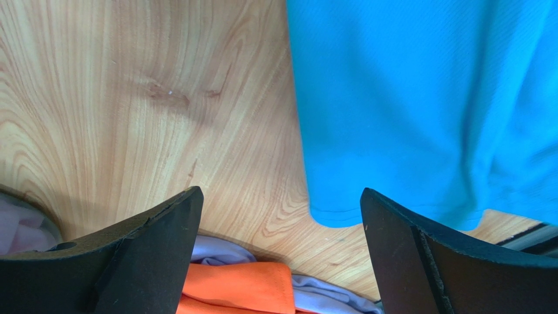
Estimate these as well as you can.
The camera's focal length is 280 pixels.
How far does the camera sit from the point at (28, 291)?
5.1 cm.

quick q: the point at (28, 85) under 7 cm from the cam?
No.

Need depth of the point at (35, 98) from the camera.
Roughly 18.1 cm from the viewpoint.

If I'm looking through this camera, how far away is the point at (518, 130)?
16.3 cm from the camera.

Compare the depth of the point at (461, 253) and the point at (158, 141). Which is farther?
That would be the point at (158, 141).

Find the distance between the point at (55, 230) and the camera.
I'd say 26.8 cm.

